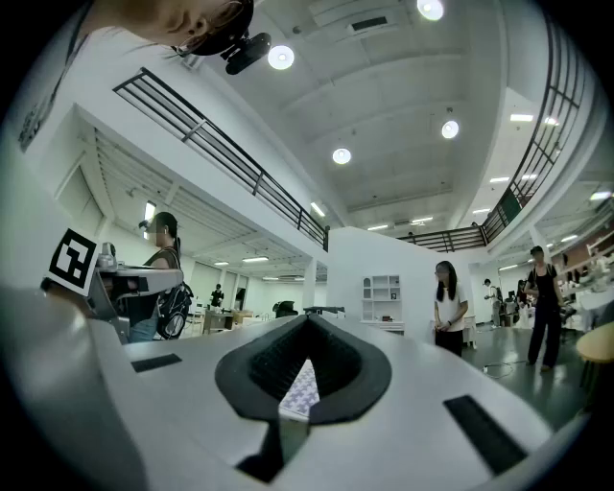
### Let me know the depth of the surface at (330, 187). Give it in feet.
about 19.4 feet

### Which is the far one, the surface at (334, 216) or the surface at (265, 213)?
the surface at (334, 216)

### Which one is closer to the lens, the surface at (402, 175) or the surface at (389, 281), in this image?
the surface at (389, 281)

